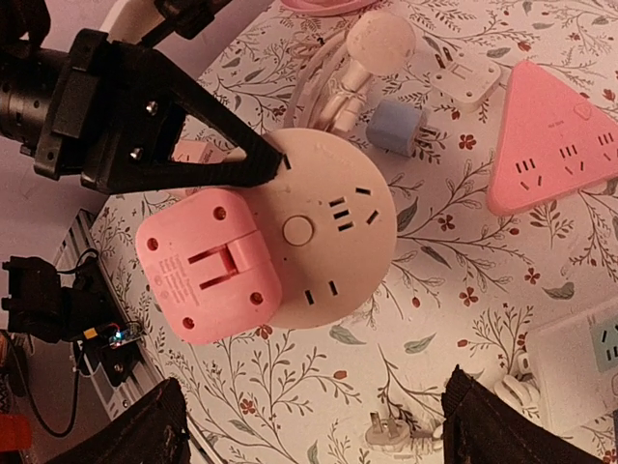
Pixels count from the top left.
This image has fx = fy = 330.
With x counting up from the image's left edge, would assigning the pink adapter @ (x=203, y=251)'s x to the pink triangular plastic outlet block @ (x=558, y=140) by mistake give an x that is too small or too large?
Too small.
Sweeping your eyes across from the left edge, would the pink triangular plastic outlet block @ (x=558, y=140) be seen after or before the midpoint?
After.
